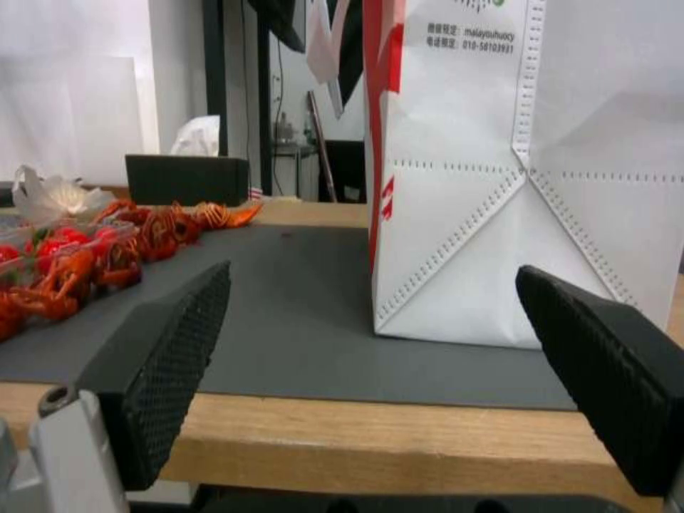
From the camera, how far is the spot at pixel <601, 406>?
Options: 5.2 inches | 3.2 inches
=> 3.2 inches
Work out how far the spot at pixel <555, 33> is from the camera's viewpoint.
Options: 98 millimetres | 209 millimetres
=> 209 millimetres
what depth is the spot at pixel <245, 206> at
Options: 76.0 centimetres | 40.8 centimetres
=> 76.0 centimetres
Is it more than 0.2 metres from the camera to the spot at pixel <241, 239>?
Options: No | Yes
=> Yes
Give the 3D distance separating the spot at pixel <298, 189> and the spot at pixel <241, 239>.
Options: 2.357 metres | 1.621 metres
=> 1.621 metres
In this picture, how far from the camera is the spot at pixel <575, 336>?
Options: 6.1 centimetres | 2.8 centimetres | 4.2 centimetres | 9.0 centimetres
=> 9.0 centimetres
